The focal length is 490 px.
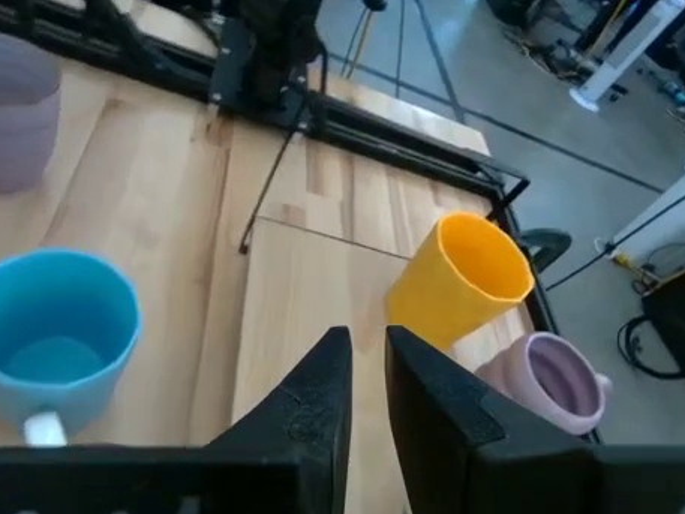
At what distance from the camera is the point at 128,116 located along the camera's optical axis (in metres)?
0.51

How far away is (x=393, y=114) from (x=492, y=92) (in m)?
2.93

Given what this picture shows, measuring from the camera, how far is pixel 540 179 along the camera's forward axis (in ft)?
9.29

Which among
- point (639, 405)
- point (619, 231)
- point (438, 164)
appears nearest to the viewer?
point (438, 164)

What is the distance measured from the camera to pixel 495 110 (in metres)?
3.19

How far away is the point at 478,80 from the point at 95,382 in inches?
140.97

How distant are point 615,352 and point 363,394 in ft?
6.79

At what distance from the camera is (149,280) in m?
0.41

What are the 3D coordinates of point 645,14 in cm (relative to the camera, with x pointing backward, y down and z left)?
(-374.1, -184.3, -229.5)

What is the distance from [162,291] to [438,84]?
9.848 ft

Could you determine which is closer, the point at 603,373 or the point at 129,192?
the point at 129,192

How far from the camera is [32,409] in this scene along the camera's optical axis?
25.0 centimetres

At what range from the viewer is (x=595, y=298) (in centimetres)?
228.6

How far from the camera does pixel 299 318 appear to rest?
1.294ft

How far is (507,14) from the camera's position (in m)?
4.54

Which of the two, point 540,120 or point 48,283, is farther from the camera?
point 540,120

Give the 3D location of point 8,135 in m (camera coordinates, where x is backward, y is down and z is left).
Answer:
(-0.345, -0.089, 0.245)

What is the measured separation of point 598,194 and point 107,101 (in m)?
3.16

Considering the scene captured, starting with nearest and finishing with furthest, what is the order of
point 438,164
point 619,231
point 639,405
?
point 438,164, point 639,405, point 619,231

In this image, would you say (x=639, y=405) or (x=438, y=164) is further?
(x=639, y=405)

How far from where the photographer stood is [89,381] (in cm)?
24.9

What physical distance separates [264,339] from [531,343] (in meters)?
0.23

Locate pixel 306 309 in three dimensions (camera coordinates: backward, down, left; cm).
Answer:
(-40.4, 4.4, 3.0)
